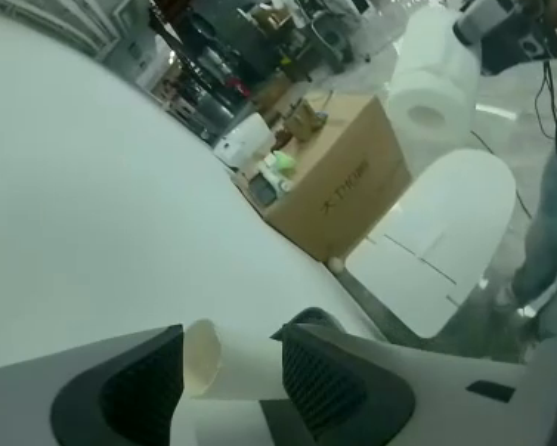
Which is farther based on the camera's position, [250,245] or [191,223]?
[250,245]

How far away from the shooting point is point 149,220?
0.935 feet

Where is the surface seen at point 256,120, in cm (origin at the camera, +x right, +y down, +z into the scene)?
(-21.4, -112.5, 231.2)

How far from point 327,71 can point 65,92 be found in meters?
4.004

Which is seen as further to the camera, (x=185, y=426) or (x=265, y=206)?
(x=265, y=206)

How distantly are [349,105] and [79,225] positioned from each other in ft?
4.226

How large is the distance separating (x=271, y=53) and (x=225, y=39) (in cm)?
92.4

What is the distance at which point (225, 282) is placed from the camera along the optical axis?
1.050ft

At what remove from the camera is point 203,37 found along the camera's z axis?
3.531 meters

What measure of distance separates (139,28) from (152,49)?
500 millimetres

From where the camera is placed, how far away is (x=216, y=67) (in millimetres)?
3906

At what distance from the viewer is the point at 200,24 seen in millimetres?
3342

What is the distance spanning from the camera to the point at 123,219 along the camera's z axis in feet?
0.771

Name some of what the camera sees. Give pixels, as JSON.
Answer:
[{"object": "bare cardboard tube", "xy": [226, 365]}]

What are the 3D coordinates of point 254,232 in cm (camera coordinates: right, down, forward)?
(-7.9, 3.2, 75.0)

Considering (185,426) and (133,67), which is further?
(133,67)

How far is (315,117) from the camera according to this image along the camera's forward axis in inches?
45.99

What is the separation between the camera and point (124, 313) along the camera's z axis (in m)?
0.142
